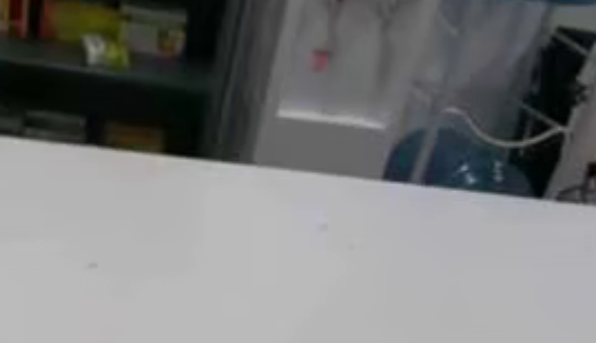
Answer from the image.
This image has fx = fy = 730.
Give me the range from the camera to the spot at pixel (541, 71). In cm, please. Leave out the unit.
188.9
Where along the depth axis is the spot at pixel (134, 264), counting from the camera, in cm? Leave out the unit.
33.6
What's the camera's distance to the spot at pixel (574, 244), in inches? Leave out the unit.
18.4
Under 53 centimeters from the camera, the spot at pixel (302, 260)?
Yep
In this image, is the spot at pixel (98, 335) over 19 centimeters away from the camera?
Yep
